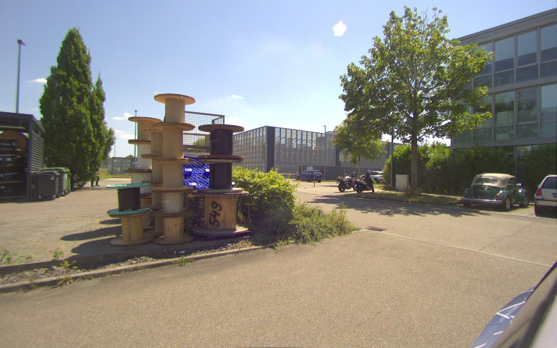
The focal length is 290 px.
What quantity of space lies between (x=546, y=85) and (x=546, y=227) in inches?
591

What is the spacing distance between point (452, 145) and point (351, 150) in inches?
308

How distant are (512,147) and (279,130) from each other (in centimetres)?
3612

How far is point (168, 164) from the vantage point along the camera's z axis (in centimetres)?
567

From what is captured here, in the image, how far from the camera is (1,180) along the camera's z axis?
12023mm

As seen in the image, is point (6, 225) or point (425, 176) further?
point (425, 176)

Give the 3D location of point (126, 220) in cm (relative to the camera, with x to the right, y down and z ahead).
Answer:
(-288, 93, 558)

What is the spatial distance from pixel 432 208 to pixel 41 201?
15.9 meters

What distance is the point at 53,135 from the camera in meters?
15.9

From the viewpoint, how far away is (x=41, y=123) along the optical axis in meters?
16.0

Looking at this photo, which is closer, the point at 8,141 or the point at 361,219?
the point at 361,219

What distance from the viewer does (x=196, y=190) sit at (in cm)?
632

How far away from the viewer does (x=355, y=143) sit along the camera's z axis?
25656 millimetres

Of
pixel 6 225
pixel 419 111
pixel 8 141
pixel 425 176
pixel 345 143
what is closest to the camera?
pixel 6 225

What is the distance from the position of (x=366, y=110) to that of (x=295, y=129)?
40.1 m

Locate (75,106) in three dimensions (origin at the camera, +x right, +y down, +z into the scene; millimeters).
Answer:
(-11392, -3561, 16504)

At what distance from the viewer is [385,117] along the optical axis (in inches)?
695

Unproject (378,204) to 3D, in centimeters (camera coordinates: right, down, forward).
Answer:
(456, 142, 1264)

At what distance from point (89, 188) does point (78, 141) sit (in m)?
2.94

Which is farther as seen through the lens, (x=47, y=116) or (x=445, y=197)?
(x=47, y=116)

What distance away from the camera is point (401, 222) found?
27.7ft

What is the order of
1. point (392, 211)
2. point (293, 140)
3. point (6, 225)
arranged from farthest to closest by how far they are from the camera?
point (293, 140)
point (392, 211)
point (6, 225)

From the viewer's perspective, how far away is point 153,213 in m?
5.62
